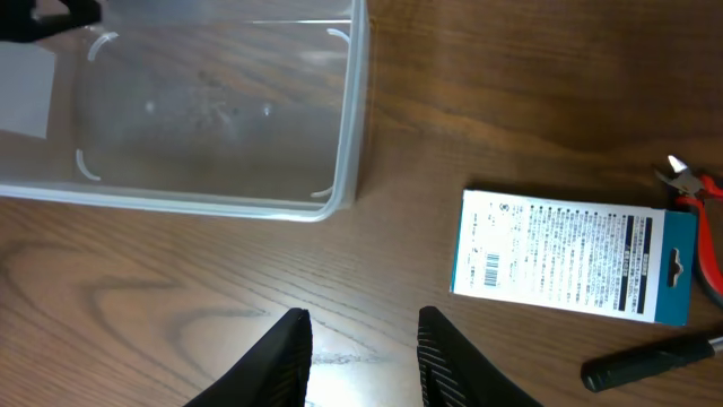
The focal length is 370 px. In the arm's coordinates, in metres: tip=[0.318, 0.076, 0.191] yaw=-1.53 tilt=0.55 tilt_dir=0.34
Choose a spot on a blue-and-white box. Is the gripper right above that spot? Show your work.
Blue-and-white box: pixel (571, 259)
Spot straight below the gripper: (403, 269)
Gap right in the image ≈ 0.117 m
Gap up in the image ≈ 0.011 m
Image right, in the arm's axes = (cos(yaw), sin(yaw)) = (cos(-1.53), sin(-1.53)) = (0.041, -0.999)
Image up, in the arm's axes = (-sin(yaw), cos(yaw)) = (0.999, 0.041)
Move = gap right × image right + gap up × image up = 0.117 × (0.041, -0.999) + 0.011 × (0.999, 0.041) = (0.016, -0.116) m
Target = tip + move = (0.318, 0.076) + (0.016, -0.116) = (0.334, -0.040) m
Distance to move = √(0.016² + (-0.116)²) = 0.117 m
Lined up (within 0.02 m)? 0.117 ≥ 0.02, so no
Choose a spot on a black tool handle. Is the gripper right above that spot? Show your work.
Black tool handle: pixel (649, 361)
Spot straight below the gripper: (403, 269)
Gap right in the image ≈ 0.168 m
Gap up in the image ≈ -0.058 m
Image right, in the arm's axes = (cos(yaw), sin(yaw)) = (cos(-1.53), sin(-1.53)) = (0.041, -0.999)
Image up, in the arm's axes = (-sin(yaw), cos(yaw)) = (0.999, 0.041)
Move = gap right × image right + gap up × image up = 0.168 × (0.041, -0.999) + (-0.058) × (0.999, 0.041) = (-0.051, -0.170) m
Target = tip + move = (0.318, 0.076) + (-0.051, -0.170) = (0.267, -0.094) m
Distance to move = √((-0.051)² + (-0.170)²) = 0.177 m
Lined up (within 0.02 m)? 0.177 ≥ 0.02, so no
